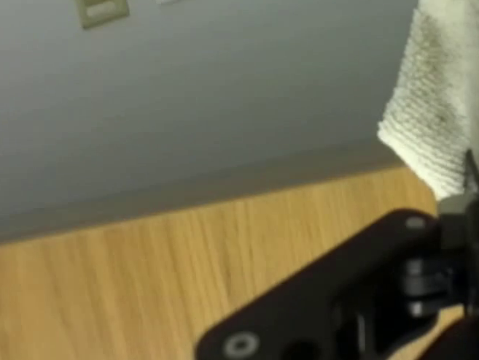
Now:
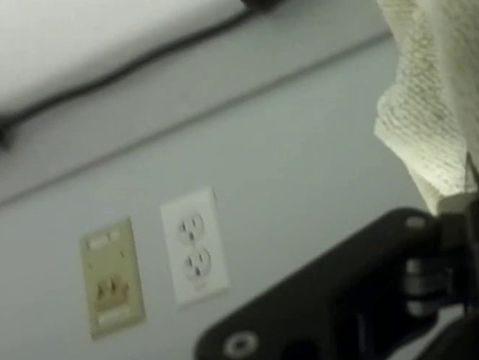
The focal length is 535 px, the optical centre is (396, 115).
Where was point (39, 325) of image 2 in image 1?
[33, 17]
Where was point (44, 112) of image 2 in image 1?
out of view
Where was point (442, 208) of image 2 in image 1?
on the gripper
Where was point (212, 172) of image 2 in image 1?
out of view
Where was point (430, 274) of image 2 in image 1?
on the gripper
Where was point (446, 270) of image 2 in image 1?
on the gripper
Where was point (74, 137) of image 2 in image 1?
out of view
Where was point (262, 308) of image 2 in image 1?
on the gripper
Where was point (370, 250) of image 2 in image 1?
on the gripper
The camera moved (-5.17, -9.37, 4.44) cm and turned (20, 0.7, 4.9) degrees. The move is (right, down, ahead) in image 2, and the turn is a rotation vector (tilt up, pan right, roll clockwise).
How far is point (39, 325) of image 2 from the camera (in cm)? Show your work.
In image 1: (33, 17)
Lens distortion: small
Corrected for the turn = (33, 17) rotated by (-20, -0.7, -4.9) degrees = (21, 238)
Disparity in y = 238 - 325 = -87 px
Pixels from centre = 238 - 115 = 123 px
Depth = (focal length * move down - pixels from centre * move ahead) / disparity = (535 * (-9.37) - 123 * 4.44) / (-87) = (-5012.95 - 546.12) / (-87) = -5559.07 / (-87) = 63.9 cm
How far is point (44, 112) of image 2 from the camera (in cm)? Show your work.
In image 1: out of view, so can't triangulate
Depth by eye ≈ 70.3 cm
